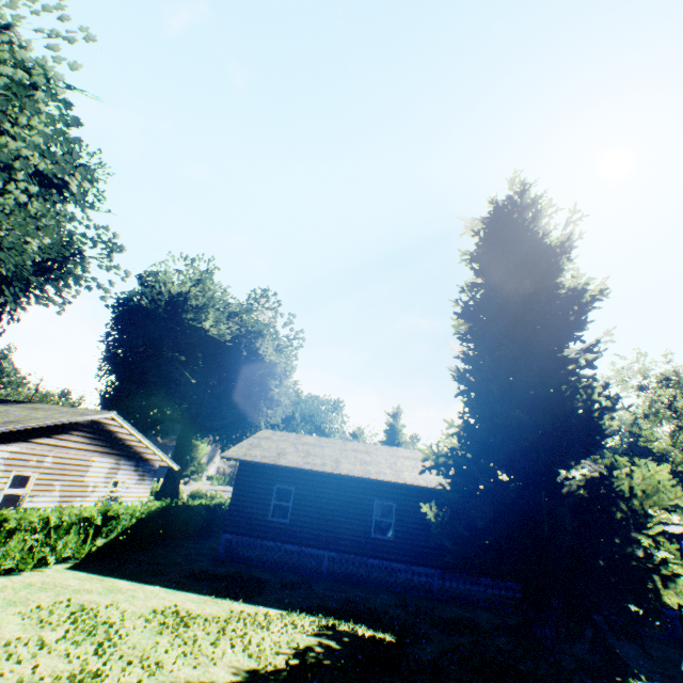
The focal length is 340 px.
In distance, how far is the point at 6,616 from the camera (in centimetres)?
823

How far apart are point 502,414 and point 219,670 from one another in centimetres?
1162

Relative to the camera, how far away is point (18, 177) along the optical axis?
10.7 m

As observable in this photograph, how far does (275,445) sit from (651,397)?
1470 inches

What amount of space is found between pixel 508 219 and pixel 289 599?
18.9m

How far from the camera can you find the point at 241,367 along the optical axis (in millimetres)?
34219

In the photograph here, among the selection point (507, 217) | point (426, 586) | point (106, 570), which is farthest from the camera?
point (507, 217)

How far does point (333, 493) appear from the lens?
16.9 metres

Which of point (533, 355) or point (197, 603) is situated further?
point (533, 355)

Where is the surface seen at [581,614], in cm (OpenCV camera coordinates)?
(691, 787, 985)

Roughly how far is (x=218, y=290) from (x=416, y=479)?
22543 mm

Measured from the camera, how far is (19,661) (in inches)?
259

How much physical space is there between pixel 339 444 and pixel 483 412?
10232mm

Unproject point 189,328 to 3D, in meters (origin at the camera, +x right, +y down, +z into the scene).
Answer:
(-12.73, -1.12, 28.58)

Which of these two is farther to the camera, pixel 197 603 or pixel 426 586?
pixel 426 586

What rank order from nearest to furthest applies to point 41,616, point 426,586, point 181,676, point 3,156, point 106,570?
point 181,676 < point 41,616 < point 3,156 < point 106,570 < point 426,586

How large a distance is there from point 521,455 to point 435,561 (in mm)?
5978

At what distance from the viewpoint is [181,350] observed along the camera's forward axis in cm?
2953

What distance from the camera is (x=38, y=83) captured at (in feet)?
30.1

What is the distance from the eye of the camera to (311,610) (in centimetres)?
1147

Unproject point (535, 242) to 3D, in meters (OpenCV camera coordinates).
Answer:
(8.48, -4.32, 14.95)

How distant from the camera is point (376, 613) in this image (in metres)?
12.2

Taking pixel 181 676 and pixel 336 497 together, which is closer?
pixel 181 676
